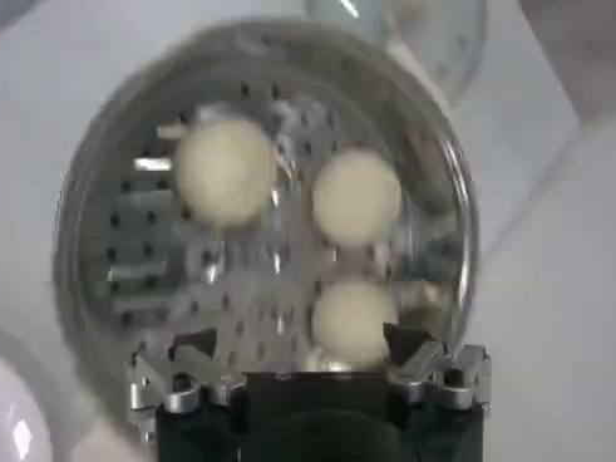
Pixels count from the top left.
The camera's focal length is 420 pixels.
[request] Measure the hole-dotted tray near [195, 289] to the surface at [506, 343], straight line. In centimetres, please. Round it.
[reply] A straight line from the hole-dotted tray near [195, 289] to the surface at [506, 343] would be 41 cm long.
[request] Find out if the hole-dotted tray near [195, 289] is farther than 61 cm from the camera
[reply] no
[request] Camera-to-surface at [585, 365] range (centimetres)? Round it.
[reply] The z-distance from the camera to the surface at [585, 365] is 58 cm.
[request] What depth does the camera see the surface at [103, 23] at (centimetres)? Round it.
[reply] The distance from the camera to the surface at [103, 23] comes out to 41 cm.
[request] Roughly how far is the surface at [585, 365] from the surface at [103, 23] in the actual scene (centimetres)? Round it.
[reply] Measured point to point, the surface at [585, 365] and the surface at [103, 23] are 72 cm apart.
